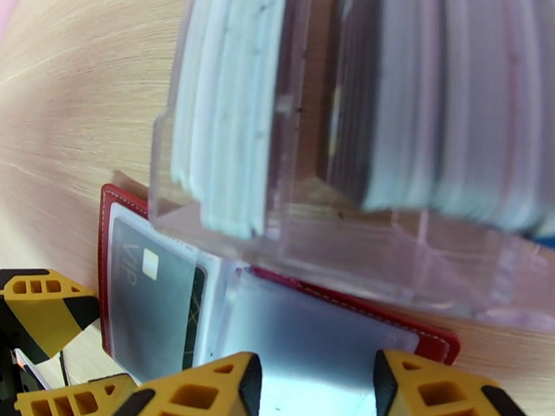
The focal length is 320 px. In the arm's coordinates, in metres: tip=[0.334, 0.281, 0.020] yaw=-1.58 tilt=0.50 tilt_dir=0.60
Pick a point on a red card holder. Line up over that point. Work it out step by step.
Red card holder: at (439, 344)
Spot straight below the gripper: (326, 356)
Gap right in the picture ≈ 0.036 m
Gap up in the picture ≈ 0.005 m
Picture right, in the arm's axes = (cos(yaw), sin(yaw)) = (cos(-1.58), sin(-1.58)) = (-0.009, -1.000)
Picture up, in the arm's axes = (-sin(yaw), cos(yaw)) = (1.000, -0.009)
Move = gap right × picture right + gap up × picture up = 0.036 × (-0.009, -1.000) + 0.005 × (1.000, -0.009) = (0.005, -0.036) m
New position = tip + move = (0.334, 0.281) + (0.005, -0.036) = (0.339, 0.245) m
Distance to move = √(0.005² + (-0.036)²) = 0.036 m
Lined up before the move (within 0.02 m)? 0.036 ≥ 0.02, so no
